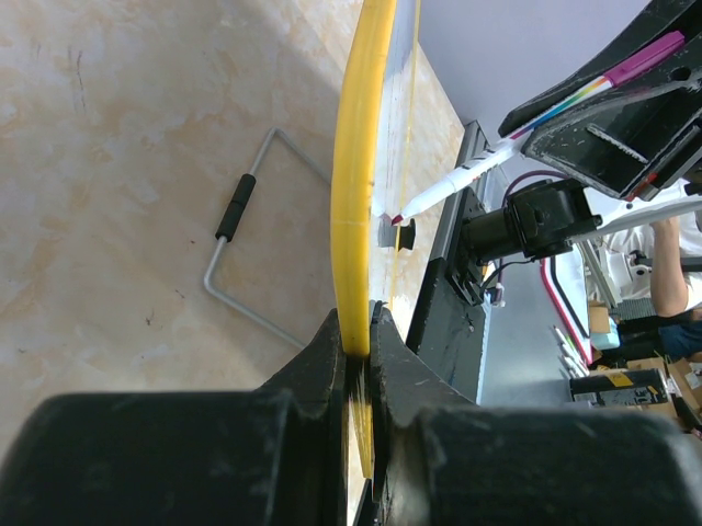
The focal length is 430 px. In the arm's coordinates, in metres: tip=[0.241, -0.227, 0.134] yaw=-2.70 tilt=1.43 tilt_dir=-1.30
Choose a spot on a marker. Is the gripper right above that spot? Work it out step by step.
Marker: pixel (656, 52)
Where the gripper would land: (179, 371)
Offset right in the picture ~ 0.091 m
Offset up in the picture ~ 0.135 m
Picture right, in the arm's axes = (cos(yaw), sin(yaw)) = (cos(-2.70), sin(-2.70)) = (-0.904, -0.427)
Picture up, in the arm's axes = (-sin(yaw), cos(yaw)) = (0.427, -0.904)
Move = offset right * picture right + offset up * picture up = 0.091 * (-0.904, -0.427) + 0.135 * (0.427, -0.904) = (-0.025, -0.161) m
New position = tip + move = (0.241, -0.227) + (-0.025, -0.161) = (0.216, -0.388) m
Distance to move = sqrt((-0.025)**2 + (-0.161)**2) = 0.163 m
Lined up (within 0.02 m)? 0.163 >= 0.02, so no
